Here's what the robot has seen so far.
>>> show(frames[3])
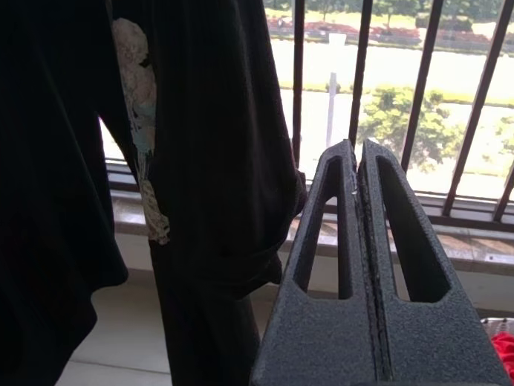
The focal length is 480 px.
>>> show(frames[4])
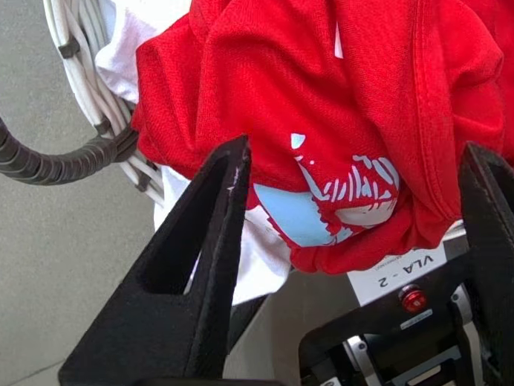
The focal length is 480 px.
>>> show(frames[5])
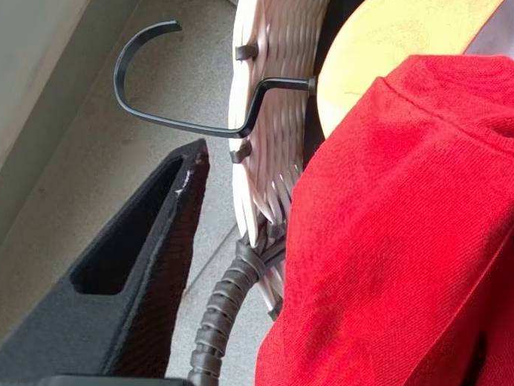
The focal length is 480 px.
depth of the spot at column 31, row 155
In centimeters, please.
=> around 54.3 cm
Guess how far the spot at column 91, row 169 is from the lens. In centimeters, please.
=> around 61.7 cm
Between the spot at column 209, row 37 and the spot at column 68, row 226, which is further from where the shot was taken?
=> the spot at column 68, row 226
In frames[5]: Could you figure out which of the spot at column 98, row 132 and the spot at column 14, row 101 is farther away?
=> the spot at column 98, row 132
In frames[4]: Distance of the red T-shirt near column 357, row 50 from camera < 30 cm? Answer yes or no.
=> yes
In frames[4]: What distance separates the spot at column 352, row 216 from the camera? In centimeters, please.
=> around 20.6 cm
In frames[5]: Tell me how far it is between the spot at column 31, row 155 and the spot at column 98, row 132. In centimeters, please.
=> around 8.3 cm
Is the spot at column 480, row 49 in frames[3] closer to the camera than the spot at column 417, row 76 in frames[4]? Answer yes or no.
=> no
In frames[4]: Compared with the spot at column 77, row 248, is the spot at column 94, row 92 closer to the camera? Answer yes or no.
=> yes
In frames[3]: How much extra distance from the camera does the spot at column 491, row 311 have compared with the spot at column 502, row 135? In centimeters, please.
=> around 21.2 cm
